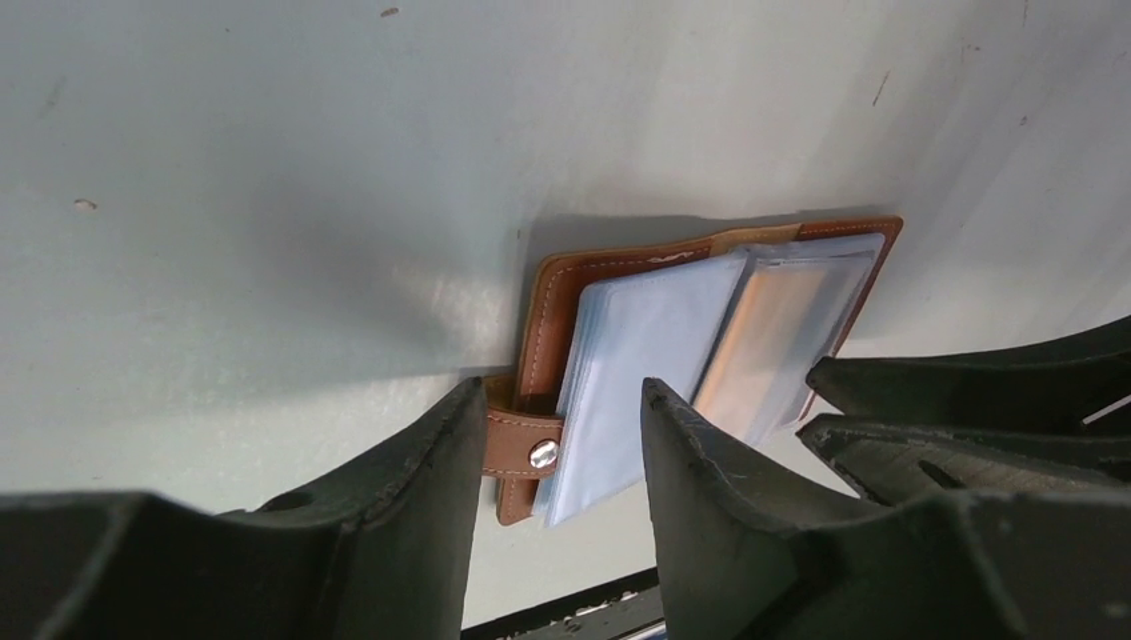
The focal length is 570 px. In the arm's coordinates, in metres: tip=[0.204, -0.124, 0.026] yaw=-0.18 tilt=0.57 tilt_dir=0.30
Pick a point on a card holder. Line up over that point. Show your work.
Card holder: at (524, 423)
Spot straight below the gripper: (538, 361)
Offset right in the image ≈ -0.008 m
Offset up in the image ≈ -0.018 m
Image right, in the arm's axes = (cos(yaw), sin(yaw)) = (cos(-0.18), sin(-0.18)) = (0.984, -0.179)
Image up, in the arm's axes = (-sin(yaw), cos(yaw)) = (0.179, 0.984)
Move = offset right × image right + offset up × image up = -0.008 × (0.984, -0.179) + (-0.018) × (0.179, 0.984) = (-0.011, -0.016) m
Goal = tip + move = (0.204, -0.124) + (-0.011, -0.016) = (0.193, -0.140) m
Distance to move = √((-0.011)² + (-0.016)²) = 0.019 m
Lined up before moving (within 0.02 m)? 0.019 < 0.02, so yes
